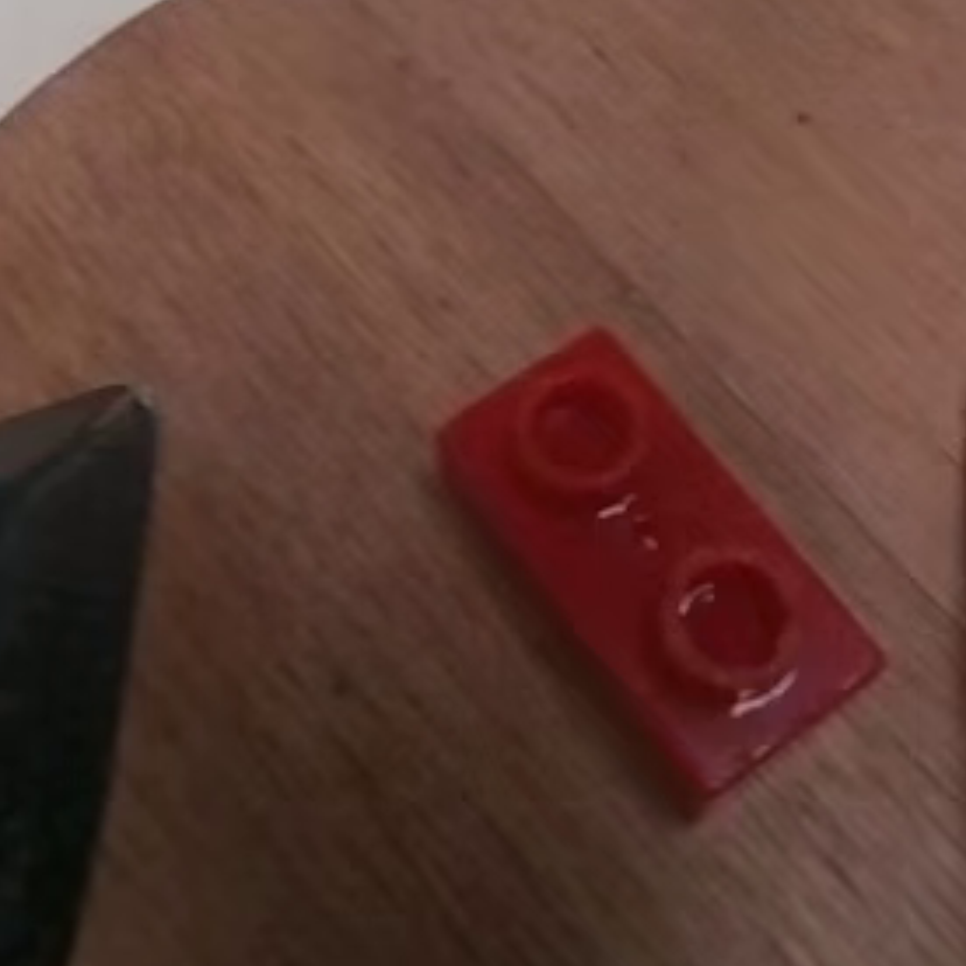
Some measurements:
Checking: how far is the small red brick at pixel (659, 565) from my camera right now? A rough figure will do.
Roughly 10 cm
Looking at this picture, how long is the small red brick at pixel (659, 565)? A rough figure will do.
Roughly 3 cm
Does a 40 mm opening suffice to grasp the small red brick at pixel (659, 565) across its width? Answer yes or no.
Yes
